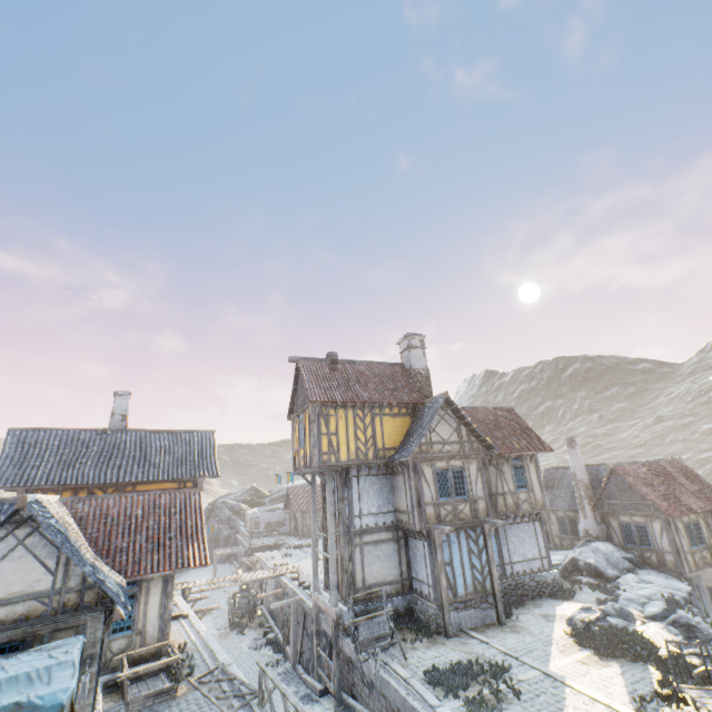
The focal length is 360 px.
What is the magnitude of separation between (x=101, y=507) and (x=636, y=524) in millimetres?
29406

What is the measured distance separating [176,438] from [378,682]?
16.8m

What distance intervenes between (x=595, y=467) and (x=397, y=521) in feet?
61.9

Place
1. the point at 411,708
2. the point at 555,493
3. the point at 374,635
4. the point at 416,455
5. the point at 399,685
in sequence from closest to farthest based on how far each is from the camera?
the point at 411,708 → the point at 399,685 → the point at 374,635 → the point at 416,455 → the point at 555,493

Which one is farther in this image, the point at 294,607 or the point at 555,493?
the point at 555,493

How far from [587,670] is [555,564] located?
41.1 ft

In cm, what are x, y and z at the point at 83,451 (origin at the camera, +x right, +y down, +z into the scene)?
(-1464, 512, 1916)

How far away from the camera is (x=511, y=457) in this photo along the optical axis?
1930 centimetres

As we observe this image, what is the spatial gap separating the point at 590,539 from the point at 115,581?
2616 centimetres

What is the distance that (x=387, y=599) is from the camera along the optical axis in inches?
643

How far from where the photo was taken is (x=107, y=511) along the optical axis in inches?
595

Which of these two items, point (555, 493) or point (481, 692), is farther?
point (555, 493)

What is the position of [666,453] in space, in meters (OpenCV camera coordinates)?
(54.43, 17.04, 62.31)

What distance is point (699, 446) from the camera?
60.2 meters

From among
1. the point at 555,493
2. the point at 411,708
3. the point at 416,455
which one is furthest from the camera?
the point at 555,493

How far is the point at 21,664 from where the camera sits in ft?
24.1

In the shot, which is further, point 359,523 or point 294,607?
point 294,607

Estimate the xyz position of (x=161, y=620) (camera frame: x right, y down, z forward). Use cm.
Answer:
(-750, 1021, 1376)

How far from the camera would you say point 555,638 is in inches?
537

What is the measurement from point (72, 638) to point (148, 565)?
18.6ft

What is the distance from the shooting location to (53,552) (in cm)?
932

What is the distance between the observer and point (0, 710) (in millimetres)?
5828

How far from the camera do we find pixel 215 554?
38250 millimetres
